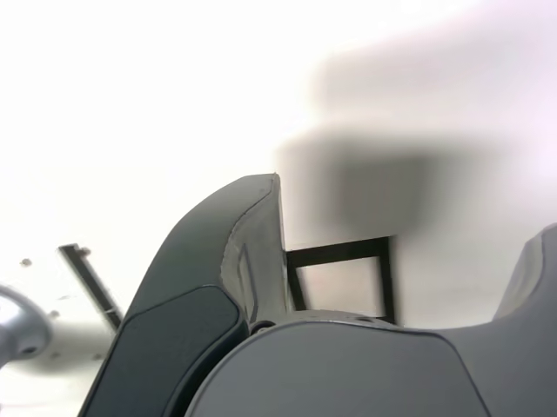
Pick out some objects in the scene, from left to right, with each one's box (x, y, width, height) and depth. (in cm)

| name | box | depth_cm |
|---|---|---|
| black metal bar | [58, 244, 64, 87] | 31.2 |
| black square frame | [286, 236, 112, 88] | 27.6 |
| black metal bar | [287, 257, 20, 54] | 30.8 |
| black metal bar | [287, 237, 101, 31] | 27.7 |
| black metal bar | [379, 237, 19, 87] | 28.2 |

